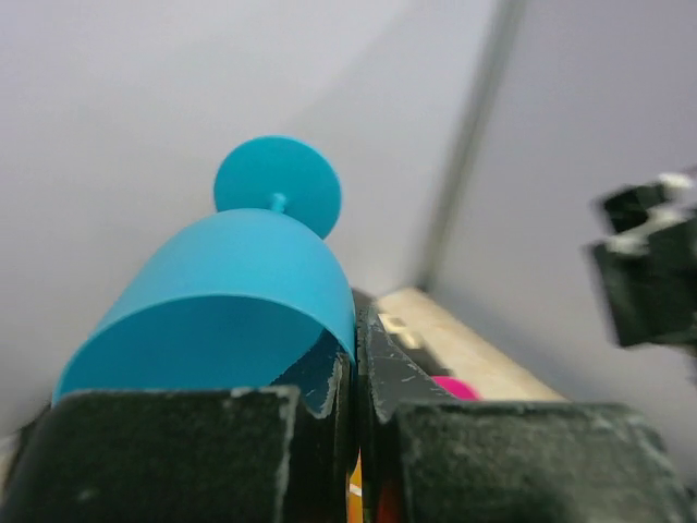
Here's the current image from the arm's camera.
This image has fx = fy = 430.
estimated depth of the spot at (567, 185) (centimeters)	86
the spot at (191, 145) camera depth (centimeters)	60
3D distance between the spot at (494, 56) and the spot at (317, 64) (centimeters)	45
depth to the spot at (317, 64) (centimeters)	67
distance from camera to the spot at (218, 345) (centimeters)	15
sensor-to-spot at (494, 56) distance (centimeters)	90
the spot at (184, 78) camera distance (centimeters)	55
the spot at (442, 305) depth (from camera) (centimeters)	118
